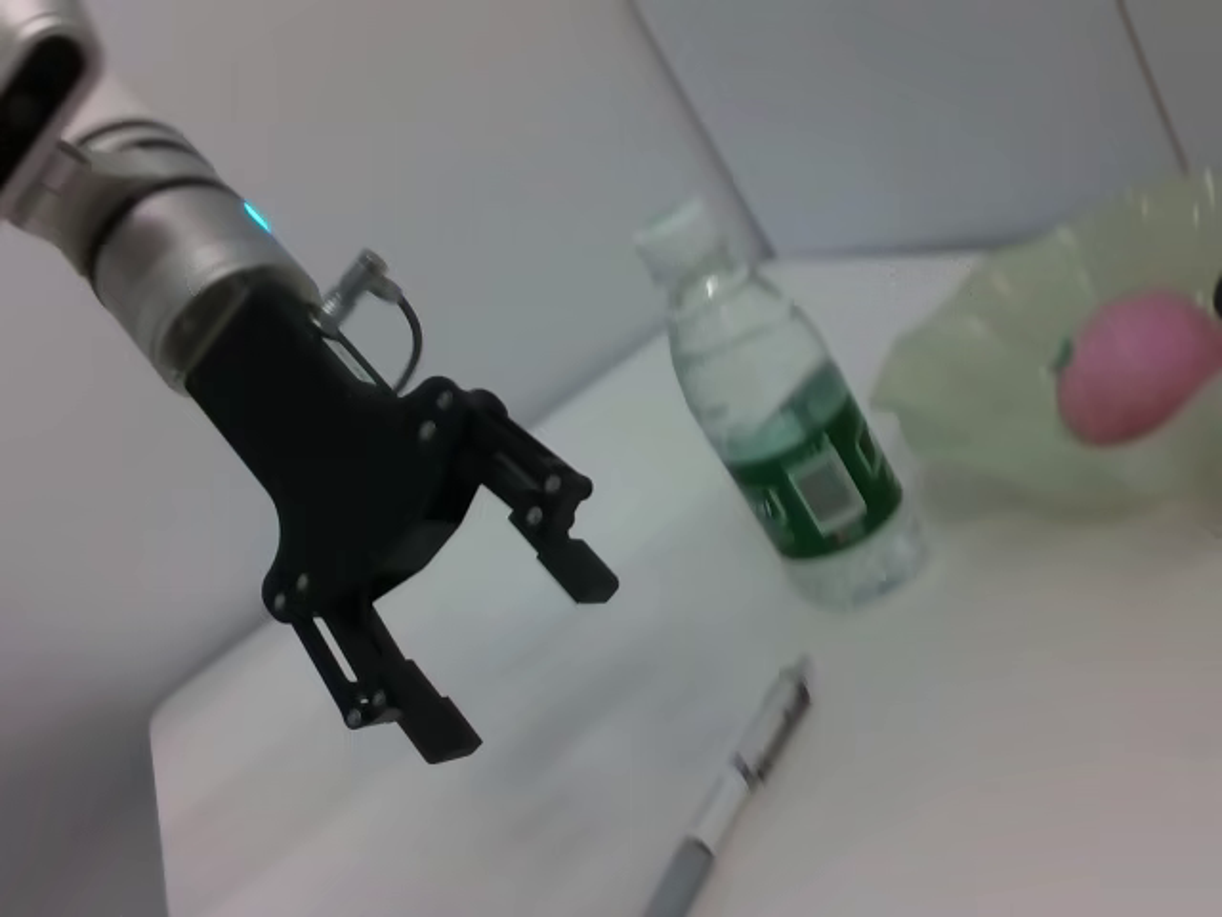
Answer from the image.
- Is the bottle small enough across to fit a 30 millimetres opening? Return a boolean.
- false
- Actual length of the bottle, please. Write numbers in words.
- one hundred seventy-six millimetres
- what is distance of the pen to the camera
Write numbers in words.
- four hundred four millimetres
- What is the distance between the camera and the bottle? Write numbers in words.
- four hundred forty-two millimetres
